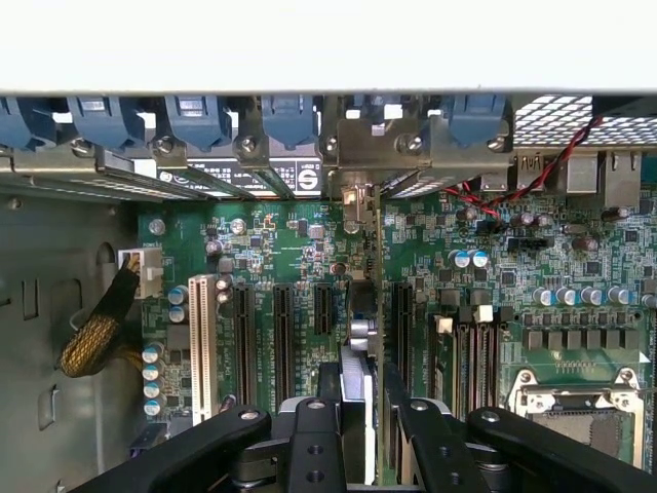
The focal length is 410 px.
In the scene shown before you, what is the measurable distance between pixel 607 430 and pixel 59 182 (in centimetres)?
27.6

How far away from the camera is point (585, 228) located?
21.2 cm

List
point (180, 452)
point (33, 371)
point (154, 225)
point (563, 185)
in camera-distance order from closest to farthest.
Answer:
point (180, 452)
point (33, 371)
point (563, 185)
point (154, 225)

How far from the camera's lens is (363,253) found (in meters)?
0.210

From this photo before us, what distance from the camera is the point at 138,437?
0.209 m

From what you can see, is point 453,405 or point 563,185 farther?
point 453,405

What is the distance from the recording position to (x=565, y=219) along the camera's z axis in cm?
21.2

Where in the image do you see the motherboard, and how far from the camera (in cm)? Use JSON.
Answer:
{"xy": [277, 247], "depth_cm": 21.0}

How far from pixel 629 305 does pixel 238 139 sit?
0.225 m

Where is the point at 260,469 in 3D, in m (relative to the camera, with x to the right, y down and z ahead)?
(-0.016, 0.051, 0.094)

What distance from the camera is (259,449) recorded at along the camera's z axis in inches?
3.69

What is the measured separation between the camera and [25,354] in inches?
5.49

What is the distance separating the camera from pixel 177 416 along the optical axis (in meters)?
0.210

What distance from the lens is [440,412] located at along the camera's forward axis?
0.102m

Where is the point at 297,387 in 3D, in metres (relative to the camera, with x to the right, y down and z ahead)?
(-0.016, 0.072, 0.214)

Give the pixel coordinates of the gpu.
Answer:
[377,307]

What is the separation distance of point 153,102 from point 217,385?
15.8cm

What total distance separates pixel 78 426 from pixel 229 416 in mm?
110

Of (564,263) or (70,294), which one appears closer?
(70,294)
